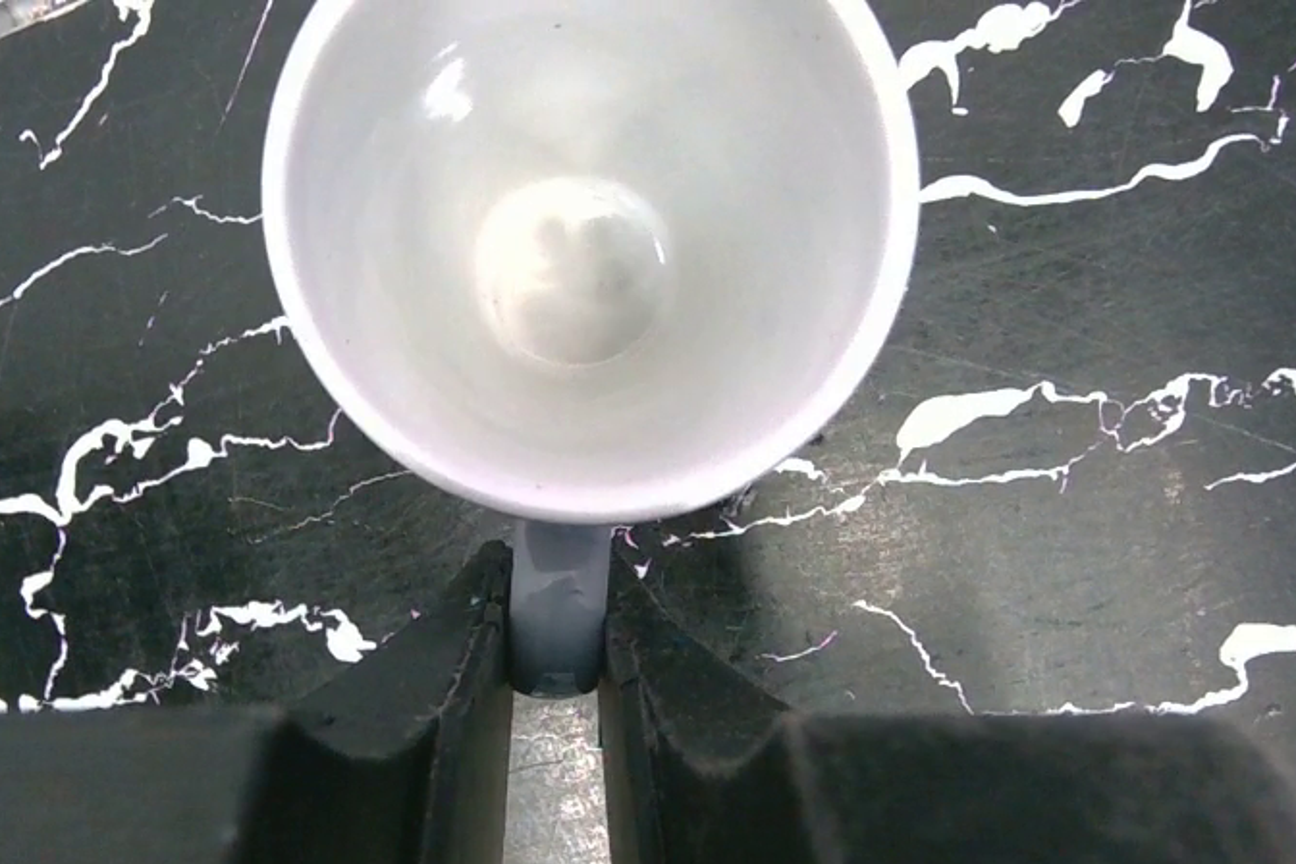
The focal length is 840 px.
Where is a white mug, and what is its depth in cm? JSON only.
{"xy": [594, 188], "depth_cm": 11.8}
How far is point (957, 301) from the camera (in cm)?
16.4
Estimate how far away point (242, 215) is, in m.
0.19
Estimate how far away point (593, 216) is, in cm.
12.0
